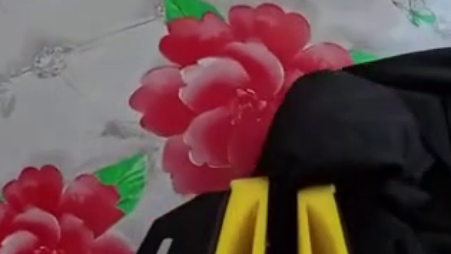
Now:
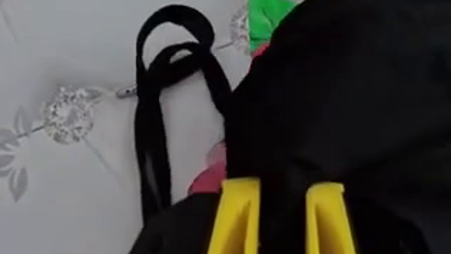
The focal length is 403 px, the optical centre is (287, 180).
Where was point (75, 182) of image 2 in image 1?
[52, 102]
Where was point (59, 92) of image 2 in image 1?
[42, 49]
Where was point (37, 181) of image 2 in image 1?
[24, 104]
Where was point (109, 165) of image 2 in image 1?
[77, 89]
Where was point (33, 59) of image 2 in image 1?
[24, 31]
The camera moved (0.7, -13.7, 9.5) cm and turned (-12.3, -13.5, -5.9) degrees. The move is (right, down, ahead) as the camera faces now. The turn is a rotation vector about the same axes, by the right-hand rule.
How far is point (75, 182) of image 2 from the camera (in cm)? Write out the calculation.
In image 1: (52, 102)
Lens distortion: too large to triangulate
Estimated depth ~ 19.3 cm
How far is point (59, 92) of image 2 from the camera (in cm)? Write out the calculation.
In image 1: (42, 49)
Lens distortion: too large to triangulate
Estimated depth ~ 19.4 cm
